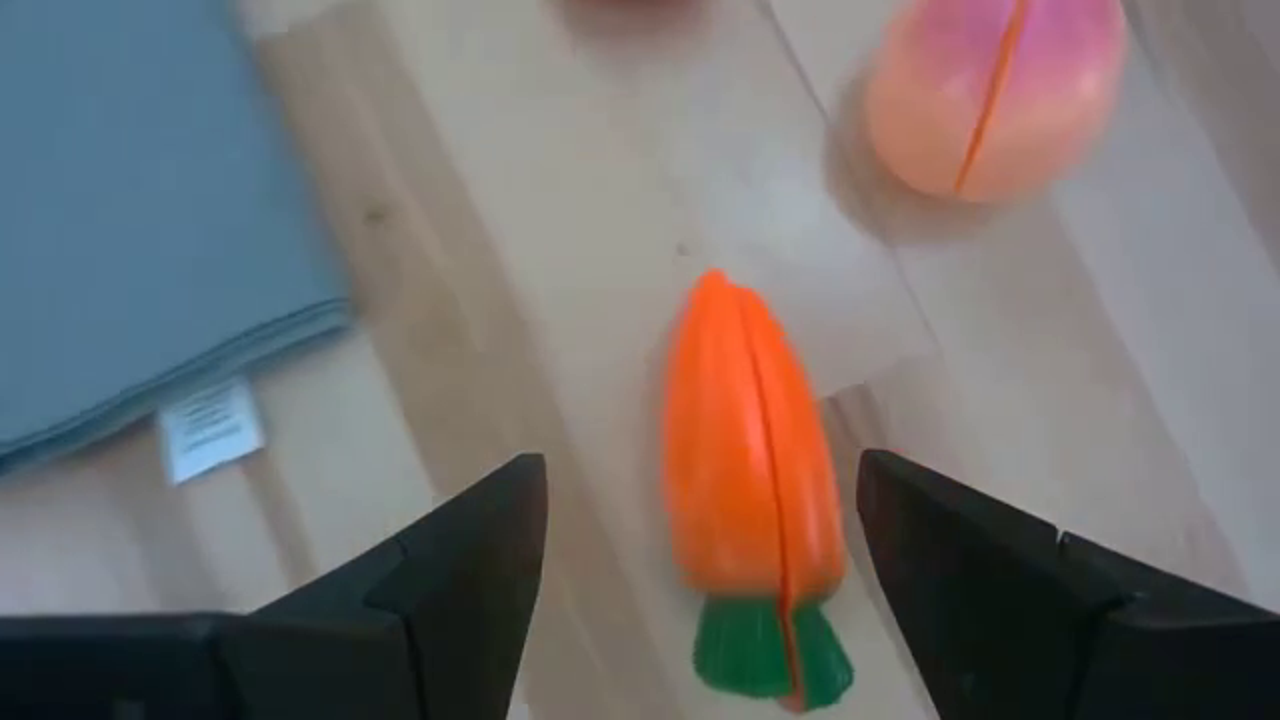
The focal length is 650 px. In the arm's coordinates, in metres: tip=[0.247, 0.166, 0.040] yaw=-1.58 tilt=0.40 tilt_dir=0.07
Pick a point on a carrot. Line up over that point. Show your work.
Carrot: at (757, 491)
Going straight down, the gripper lands at: (697, 459)
Gap right in the picture ≈ 0.012 m
Gap up in the picture ≈ -0.006 m
Picture right, in the arm's axes = (cos(yaw), sin(yaw)) = (cos(-1.58), sin(-1.58)) = (-0.009, -1.000)
Picture up, in the arm's axes = (-sin(yaw), cos(yaw)) = (1.000, -0.009)
Move = gap right × picture right + gap up × picture up = 0.012 × (-0.009, -1.000) + (-0.006) × (1.000, -0.009) = (-0.006, -0.012) m
Goal = tip + move = (0.247, 0.166) + (-0.006, -0.012) = (0.241, 0.154) m
Distance to move = √((-0.006)² + (-0.012)²) = 0.013 m
Lined up before moving (within 0.02 m)? 0.013 < 0.02, so yes
